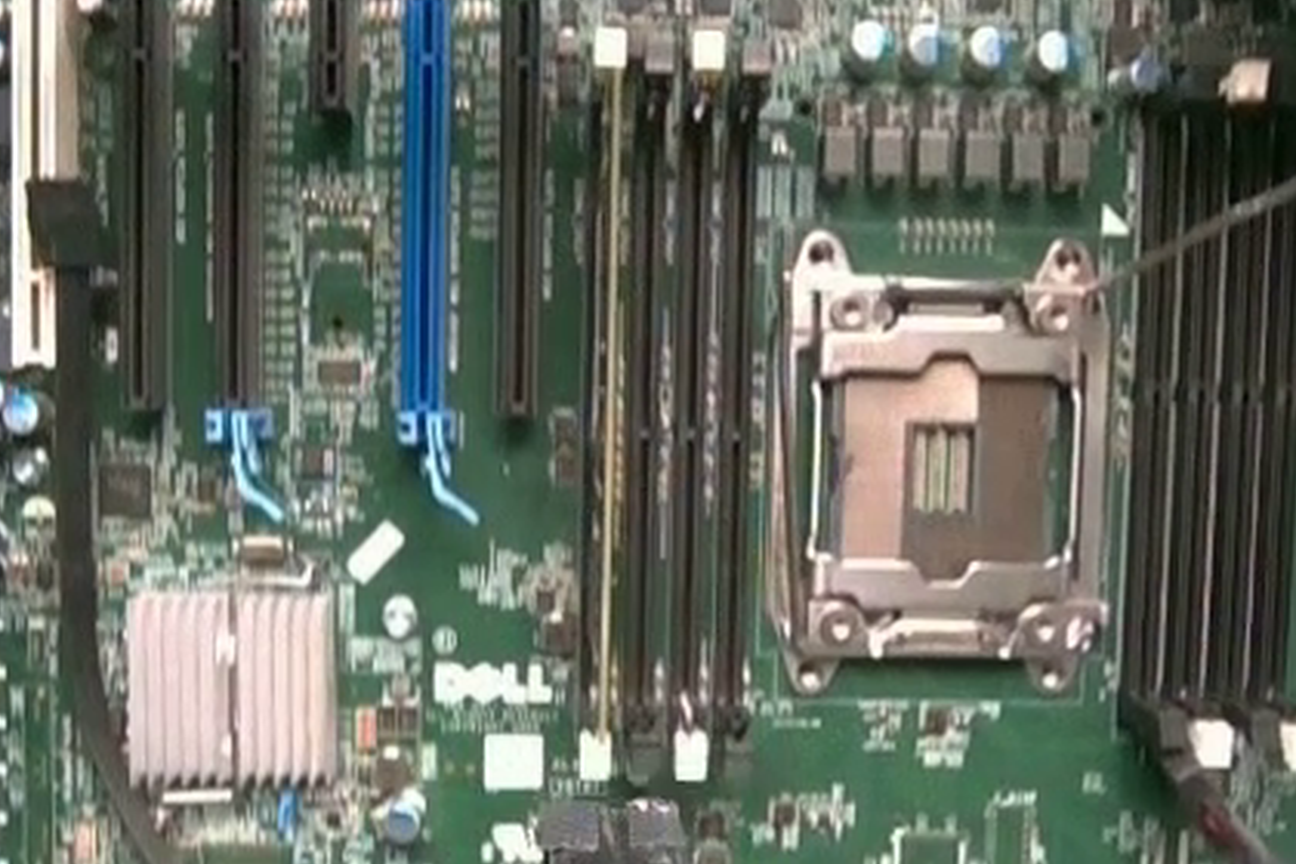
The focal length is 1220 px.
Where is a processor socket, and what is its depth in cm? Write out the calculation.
Pixel: (936, 427)
Edges: (936, 657), (941, 281)
Span in pixels = sqrt((941 - 936)^2 + (657 - 281)^2) = 376 px
Actual span ≈ 8.4 cm
Distance from the camera = focal length * actual span / span in pixels = 1220 * 8.4 / 376 = 27.3 cm
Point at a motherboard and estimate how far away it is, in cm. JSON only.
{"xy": [643, 387], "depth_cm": 27.0}
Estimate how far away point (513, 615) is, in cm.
27.4
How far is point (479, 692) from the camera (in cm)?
27.4
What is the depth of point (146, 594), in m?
0.27
